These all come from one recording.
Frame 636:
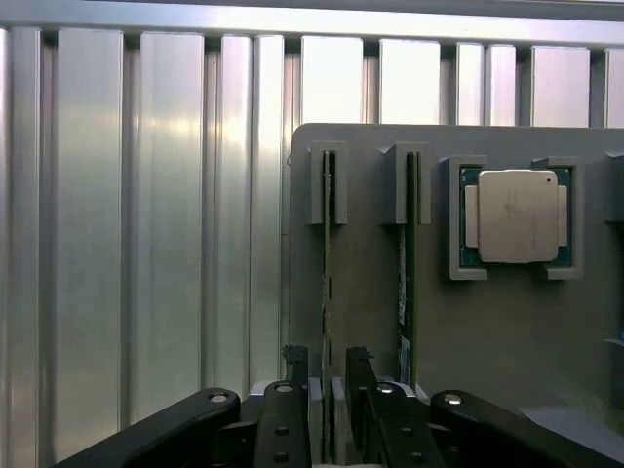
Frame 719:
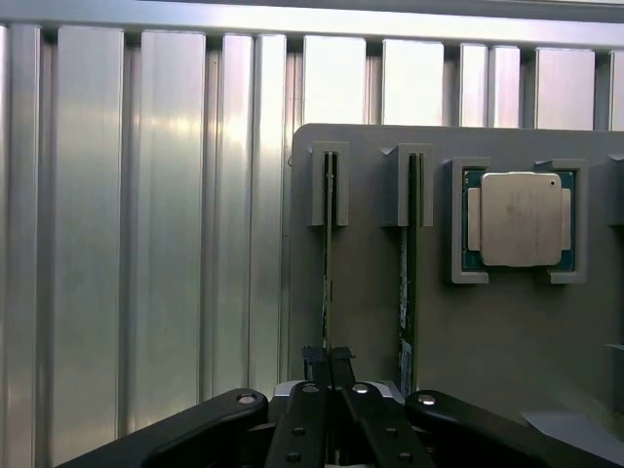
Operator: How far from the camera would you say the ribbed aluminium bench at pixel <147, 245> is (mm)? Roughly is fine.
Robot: 188 mm.
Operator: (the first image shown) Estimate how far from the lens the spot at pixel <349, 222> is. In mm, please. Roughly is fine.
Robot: 186 mm.
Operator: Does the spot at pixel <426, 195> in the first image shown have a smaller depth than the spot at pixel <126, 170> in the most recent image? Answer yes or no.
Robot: Yes.
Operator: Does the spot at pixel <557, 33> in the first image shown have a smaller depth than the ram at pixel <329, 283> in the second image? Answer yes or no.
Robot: No.
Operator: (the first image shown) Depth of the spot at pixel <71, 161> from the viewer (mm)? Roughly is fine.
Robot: 187 mm.
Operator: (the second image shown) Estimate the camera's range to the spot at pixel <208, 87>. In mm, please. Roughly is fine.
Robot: 192 mm.
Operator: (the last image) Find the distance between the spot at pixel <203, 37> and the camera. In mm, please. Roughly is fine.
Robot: 188 mm.
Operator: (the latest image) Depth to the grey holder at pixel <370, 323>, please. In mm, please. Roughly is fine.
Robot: 185 mm.
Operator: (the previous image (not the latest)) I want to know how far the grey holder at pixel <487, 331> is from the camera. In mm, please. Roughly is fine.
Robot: 189 mm.
